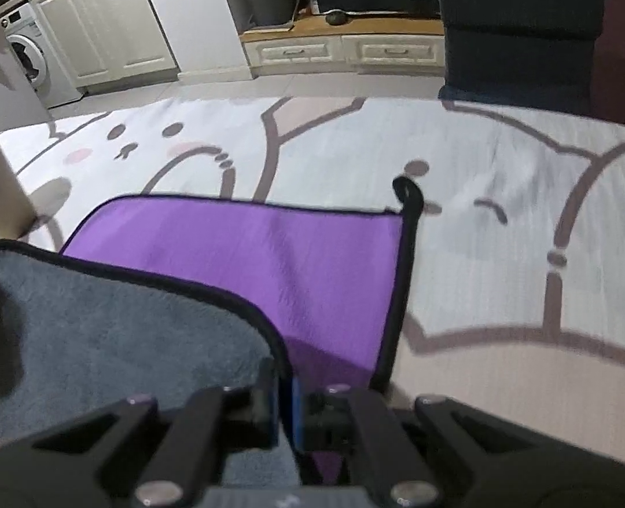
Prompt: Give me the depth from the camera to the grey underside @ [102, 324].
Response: The estimated depth of the grey underside @ [102, 324] from the camera is 0.202 meters.

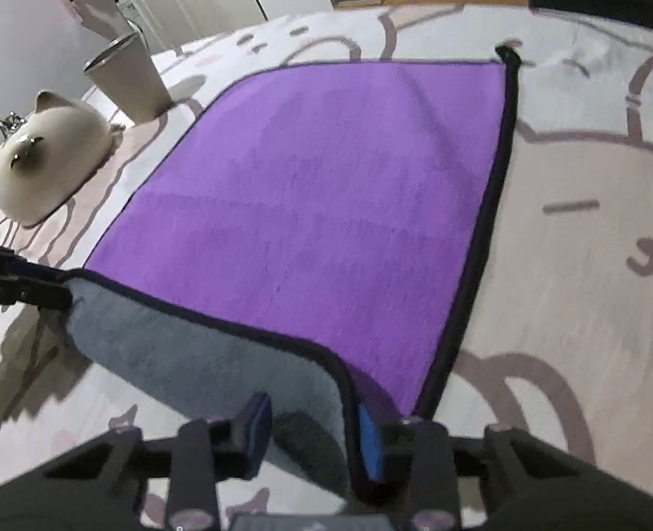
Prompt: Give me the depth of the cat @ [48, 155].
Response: The estimated depth of the cat @ [48, 155] from the camera is 0.373 meters.

